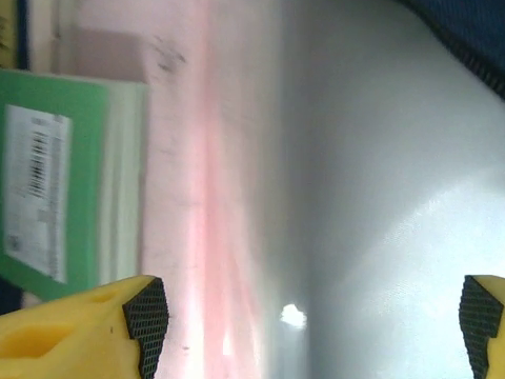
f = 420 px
<question>For the green book at (48, 178), the stationary target, which direction must the pink folder at (169, 94) be moved horizontally in the image?</question>
<answer>left</answer>
<question>Does pushing the gripper 4.7 centimetres ahead make its fingertips undershoot the green book at (48, 178)? True or false?</question>
<answer>true</answer>
<question>To get the green book at (48, 178) to the pink folder at (169, 94), which way does it have to go in the frame: down or up?</question>
<answer>up</answer>
